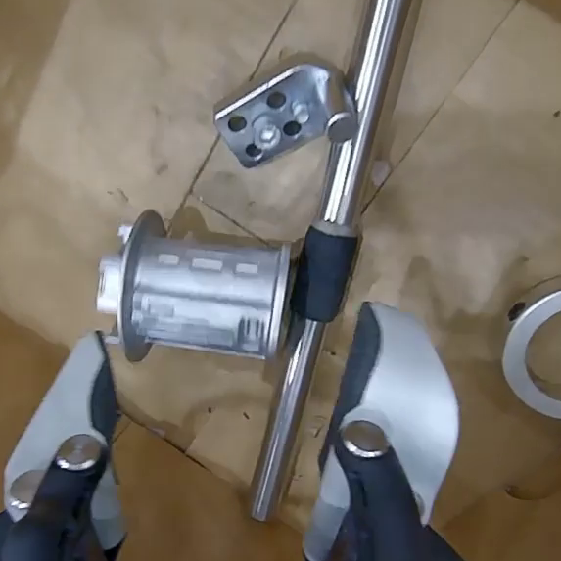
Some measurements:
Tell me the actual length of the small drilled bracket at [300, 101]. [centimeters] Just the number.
4.5
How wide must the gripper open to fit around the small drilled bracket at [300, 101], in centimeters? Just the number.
2.6
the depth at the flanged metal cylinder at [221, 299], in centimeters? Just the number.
15.8
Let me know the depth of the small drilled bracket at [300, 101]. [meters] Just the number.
0.152
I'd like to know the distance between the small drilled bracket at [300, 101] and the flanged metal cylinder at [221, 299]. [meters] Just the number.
0.070
